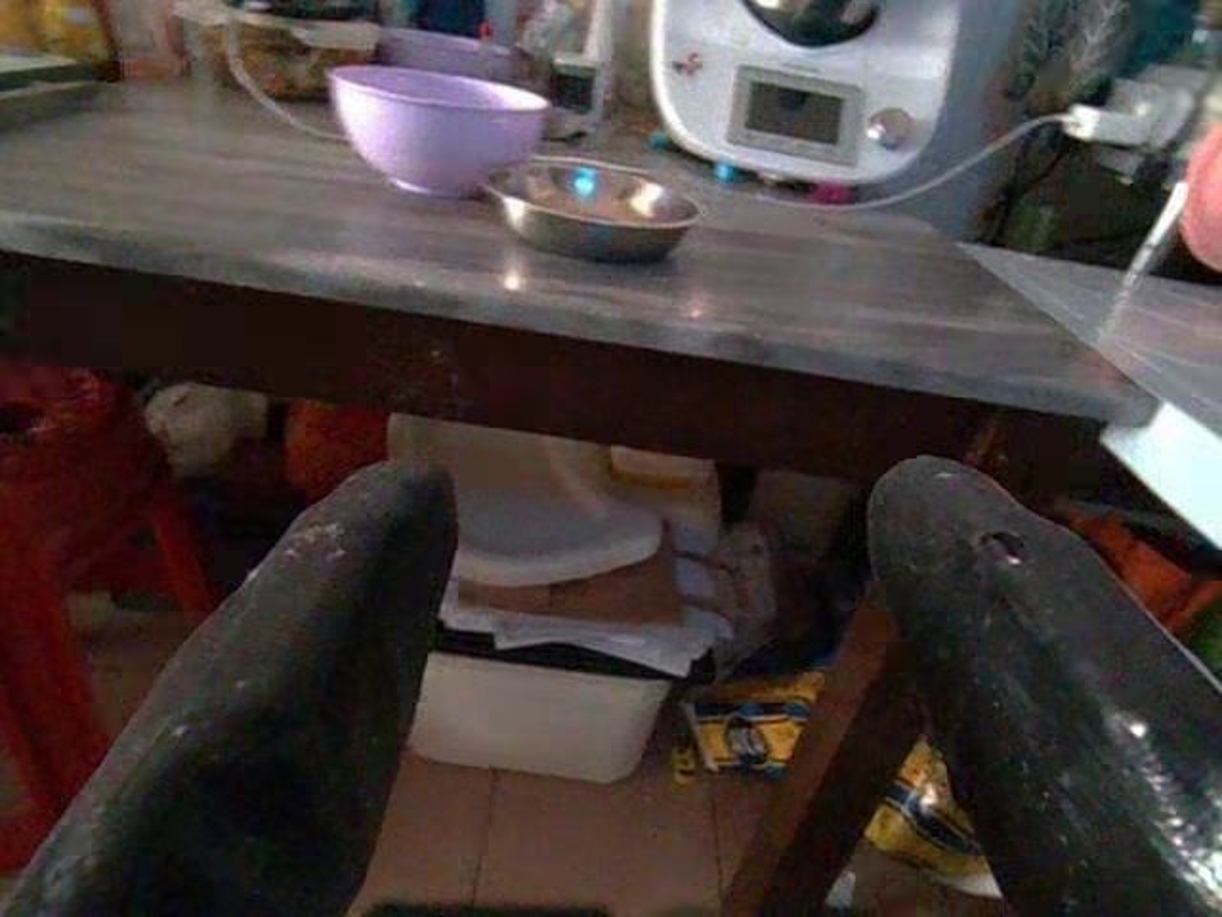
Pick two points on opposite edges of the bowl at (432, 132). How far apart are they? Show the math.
Actual span ≈ 12.4 cm
Opposite edges: (339, 119), (532, 148)
Span in the image = √((532 − 339)² + (148 − 119)²) = 195 px
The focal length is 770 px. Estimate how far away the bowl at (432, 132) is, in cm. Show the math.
Distance from the camera = focal length × actual span ÷ span in the image = 770 × 12.4 ÷ 195 = 49.0 cm
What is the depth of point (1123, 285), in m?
0.633
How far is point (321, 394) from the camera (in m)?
0.438
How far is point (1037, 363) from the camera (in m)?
0.429
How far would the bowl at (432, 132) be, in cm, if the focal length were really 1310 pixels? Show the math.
Distance from the camera = focal length × actual span ÷ span in the image = 1310 × 12.4 ÷ 195 = 83.3 cm
